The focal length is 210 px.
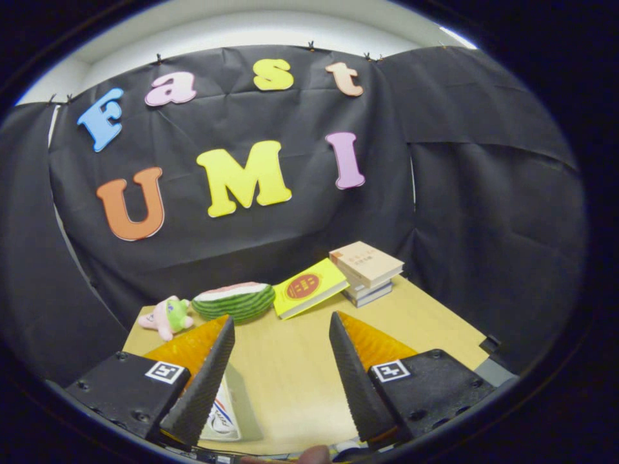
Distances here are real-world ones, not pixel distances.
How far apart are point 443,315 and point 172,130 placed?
1309 mm

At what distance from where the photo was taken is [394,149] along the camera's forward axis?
101.8 centimetres

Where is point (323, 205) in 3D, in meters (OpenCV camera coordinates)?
(0.064, -0.136, 0.935)

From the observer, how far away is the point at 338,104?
86.8 centimetres

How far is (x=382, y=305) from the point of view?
0.686 m

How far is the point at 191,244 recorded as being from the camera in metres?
0.789

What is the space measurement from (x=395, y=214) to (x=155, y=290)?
1.308m

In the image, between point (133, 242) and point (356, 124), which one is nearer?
point (133, 242)

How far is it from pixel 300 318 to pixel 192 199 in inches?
26.53

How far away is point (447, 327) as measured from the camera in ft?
1.643

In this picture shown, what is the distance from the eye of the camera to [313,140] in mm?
871

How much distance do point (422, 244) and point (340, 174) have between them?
68.7 cm

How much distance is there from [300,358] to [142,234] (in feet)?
2.740

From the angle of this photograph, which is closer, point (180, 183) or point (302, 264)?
point (180, 183)

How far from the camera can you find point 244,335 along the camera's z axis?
1.938 ft

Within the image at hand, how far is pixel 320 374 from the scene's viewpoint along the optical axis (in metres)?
0.429

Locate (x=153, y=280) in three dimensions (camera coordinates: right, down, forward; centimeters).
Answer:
(-70.9, 25.2, 75.8)

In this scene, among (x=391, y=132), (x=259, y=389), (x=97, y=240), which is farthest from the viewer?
(x=391, y=132)

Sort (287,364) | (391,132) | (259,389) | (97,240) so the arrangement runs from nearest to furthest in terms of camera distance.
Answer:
(259,389) < (287,364) < (97,240) < (391,132)

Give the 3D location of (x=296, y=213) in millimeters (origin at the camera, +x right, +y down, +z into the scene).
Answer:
(-55, -91, 906)

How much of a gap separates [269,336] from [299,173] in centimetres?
73.7

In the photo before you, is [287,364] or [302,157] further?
[302,157]

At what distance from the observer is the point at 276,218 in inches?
34.80
